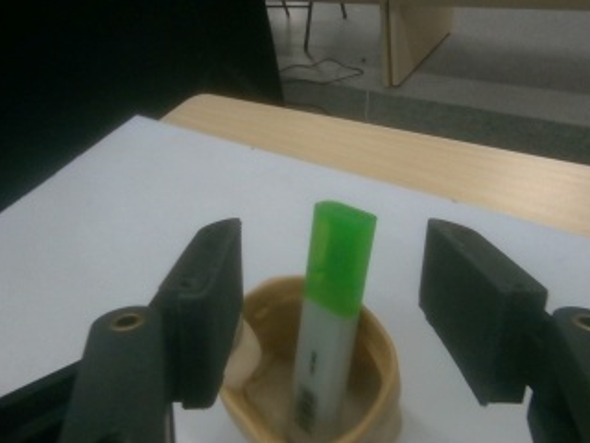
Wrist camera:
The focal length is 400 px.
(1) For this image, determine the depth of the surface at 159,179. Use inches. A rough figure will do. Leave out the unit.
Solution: 15
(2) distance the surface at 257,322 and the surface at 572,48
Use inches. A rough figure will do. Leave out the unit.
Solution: 81
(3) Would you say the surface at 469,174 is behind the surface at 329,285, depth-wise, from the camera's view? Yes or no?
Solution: yes
